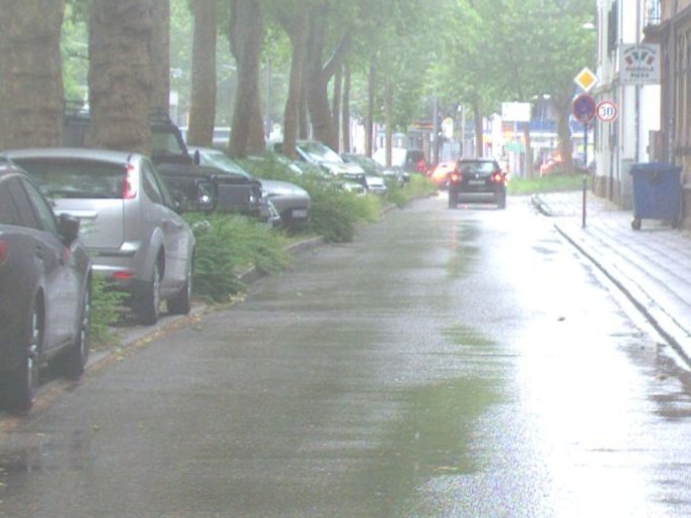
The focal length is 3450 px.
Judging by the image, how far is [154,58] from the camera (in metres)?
44.6

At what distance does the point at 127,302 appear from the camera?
25.8 m

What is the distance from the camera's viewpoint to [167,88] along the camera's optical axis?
4452 cm

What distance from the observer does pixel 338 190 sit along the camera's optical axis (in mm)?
61585

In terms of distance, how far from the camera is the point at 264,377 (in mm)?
23611

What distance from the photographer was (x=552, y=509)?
15624mm

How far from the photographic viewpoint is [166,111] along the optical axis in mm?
44513

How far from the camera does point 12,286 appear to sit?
19.5 meters

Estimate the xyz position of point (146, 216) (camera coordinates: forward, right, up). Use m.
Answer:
(29.11, -1.67, 0.35)

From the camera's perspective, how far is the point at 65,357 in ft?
67.3
